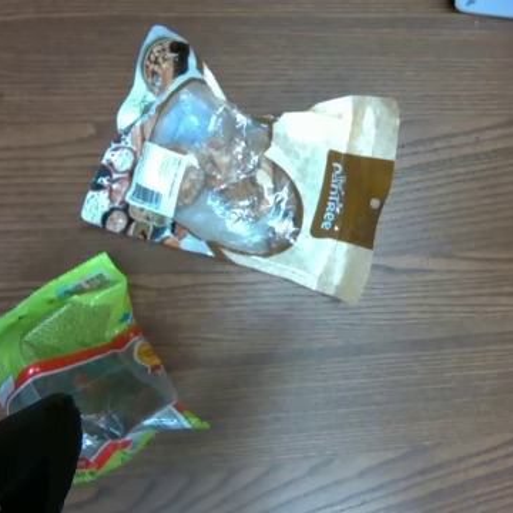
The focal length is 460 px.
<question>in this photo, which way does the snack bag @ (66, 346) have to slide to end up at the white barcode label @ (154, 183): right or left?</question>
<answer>right</answer>
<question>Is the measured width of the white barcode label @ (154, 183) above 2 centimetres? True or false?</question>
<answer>true</answer>
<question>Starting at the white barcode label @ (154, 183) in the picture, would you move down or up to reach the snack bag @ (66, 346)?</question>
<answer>down</answer>
